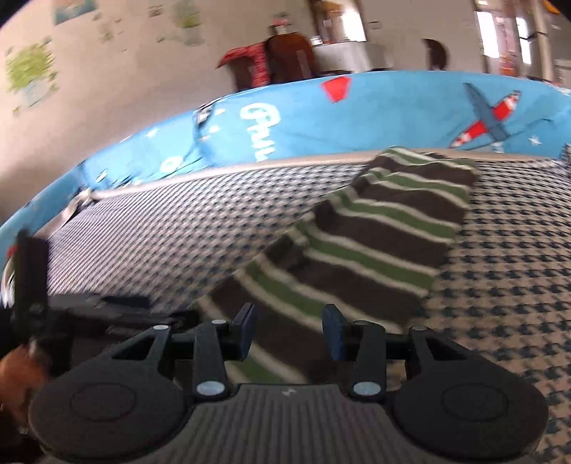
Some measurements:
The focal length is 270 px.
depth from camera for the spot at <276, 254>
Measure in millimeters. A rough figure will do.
296 millimeters
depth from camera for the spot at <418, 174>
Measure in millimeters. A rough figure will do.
334 millimeters
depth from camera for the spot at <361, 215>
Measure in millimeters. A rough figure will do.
309 millimeters
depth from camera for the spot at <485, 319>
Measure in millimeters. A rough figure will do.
172 millimeters
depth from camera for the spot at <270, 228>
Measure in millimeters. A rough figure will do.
370 millimeters
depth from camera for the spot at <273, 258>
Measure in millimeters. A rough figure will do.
294 millimeters
